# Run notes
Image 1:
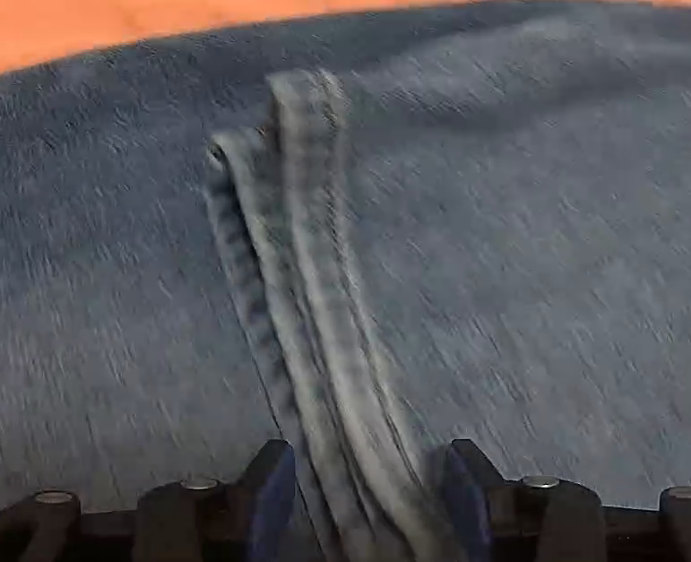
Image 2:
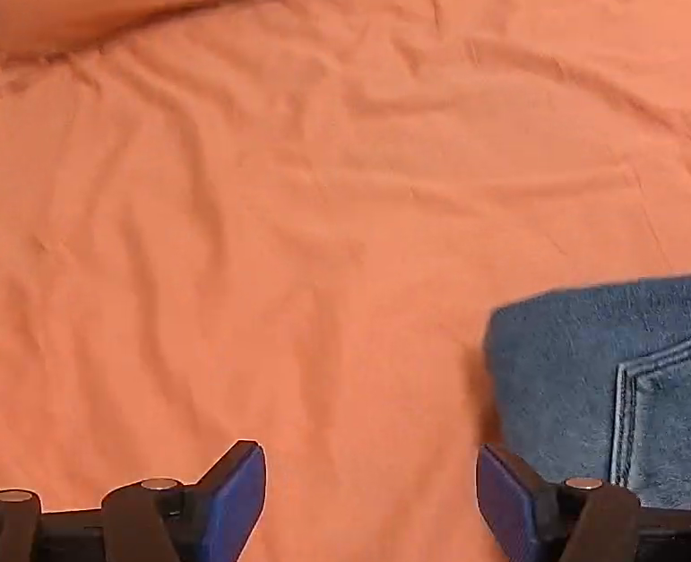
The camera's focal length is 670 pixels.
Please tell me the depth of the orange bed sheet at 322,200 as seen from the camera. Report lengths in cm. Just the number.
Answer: 50.2
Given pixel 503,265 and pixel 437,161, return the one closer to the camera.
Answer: pixel 503,265
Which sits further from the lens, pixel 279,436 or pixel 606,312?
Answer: pixel 279,436
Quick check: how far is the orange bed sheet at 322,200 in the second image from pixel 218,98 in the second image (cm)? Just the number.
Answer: 18.7
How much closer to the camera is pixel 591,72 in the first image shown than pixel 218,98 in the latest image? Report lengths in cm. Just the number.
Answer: 38.7
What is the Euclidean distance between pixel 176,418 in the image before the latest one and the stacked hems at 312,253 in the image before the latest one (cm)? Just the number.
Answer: 5.8
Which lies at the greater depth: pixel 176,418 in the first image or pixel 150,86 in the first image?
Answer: pixel 150,86 in the first image
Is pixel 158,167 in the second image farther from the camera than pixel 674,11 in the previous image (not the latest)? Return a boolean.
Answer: true
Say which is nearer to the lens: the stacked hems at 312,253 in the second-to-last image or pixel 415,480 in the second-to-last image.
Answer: pixel 415,480 in the second-to-last image
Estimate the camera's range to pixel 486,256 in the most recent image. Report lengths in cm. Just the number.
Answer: 44.6
